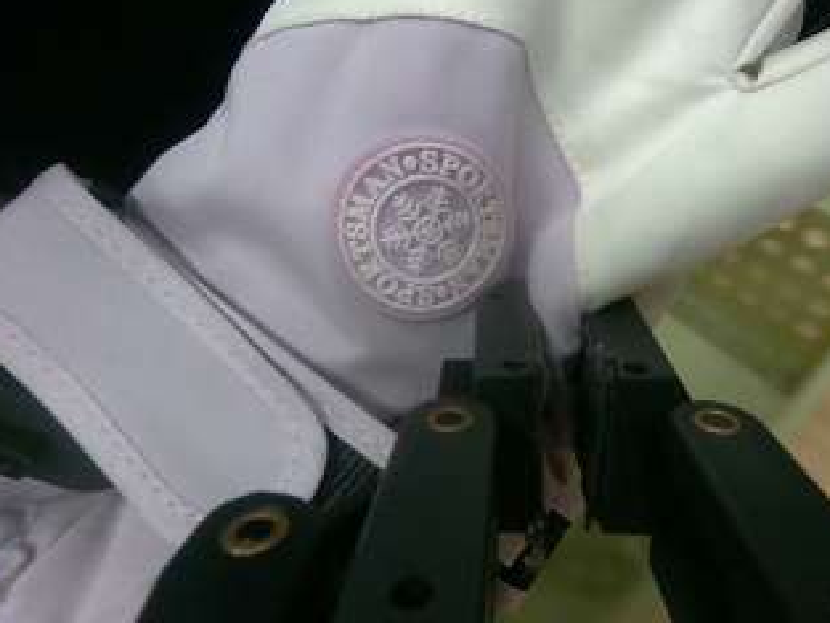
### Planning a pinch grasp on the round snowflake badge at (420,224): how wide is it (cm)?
About 2.7 cm.

